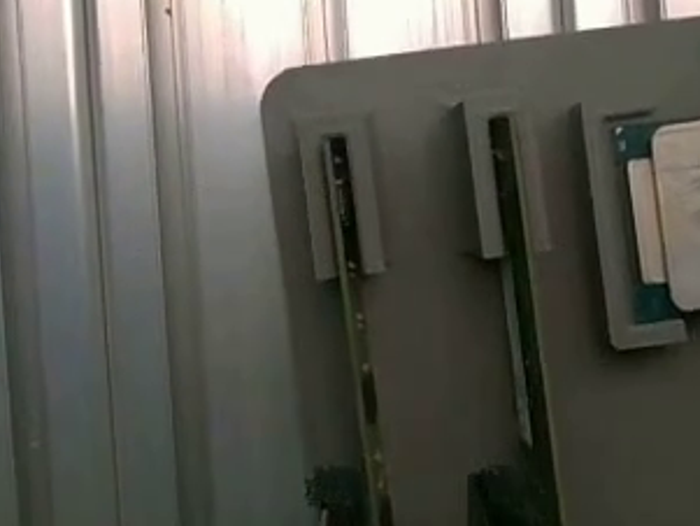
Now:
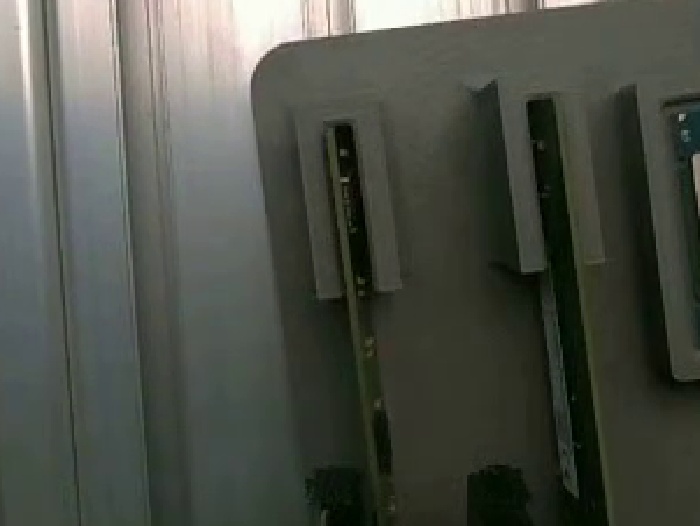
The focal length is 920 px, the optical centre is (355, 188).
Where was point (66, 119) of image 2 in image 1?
[105, 130]
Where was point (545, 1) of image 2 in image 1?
[509, 30]
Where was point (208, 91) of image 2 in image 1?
[224, 107]
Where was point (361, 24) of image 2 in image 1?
[353, 51]
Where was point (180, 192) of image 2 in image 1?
[200, 192]
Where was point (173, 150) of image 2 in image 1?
[194, 157]
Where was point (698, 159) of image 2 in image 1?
[632, 165]
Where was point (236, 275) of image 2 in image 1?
[247, 262]
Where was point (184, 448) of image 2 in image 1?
[203, 408]
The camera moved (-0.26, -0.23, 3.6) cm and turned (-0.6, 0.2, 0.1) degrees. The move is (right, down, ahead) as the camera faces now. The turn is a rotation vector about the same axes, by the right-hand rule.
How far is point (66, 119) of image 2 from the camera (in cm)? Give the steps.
Match in image 1: (105, 130)
Lens distortion: small
Corrected for the turn = (105, 130) rotated by (0.6, -0.2, -0.1) degrees = (101, 121)
Shift in x = 101 - 66 = 35 px
Pixels from centre = 101 - 355 = -254 px
Depth = (focal length * move right - pixels from centre * move ahead) / shift = (920 * (-0.26) - (-254) * 3.6) / 35 = (-239.2 - (-914.4)) / 35 = 675.2 / 35 = 19.3 cm
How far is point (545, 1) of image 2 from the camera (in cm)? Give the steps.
Match in image 1: (509, 30)
Lens distortion: small
Corrected for the turn = (509, 30) rotated by (0.6, -0.2, -0.1) degrees = (506, 20)
Shift in x = 506 - 545 = -39 px
Pixels from centre = 506 - 355 = 151 px
Depth = (focal length * move right - pixels from centre * move ahead) / shift = (920 * (-0.26) - 151 * 3.6) / (-39) = (-239.2 - 543.6) / (-39) = -782.8 / (-39) = 20.1 cm
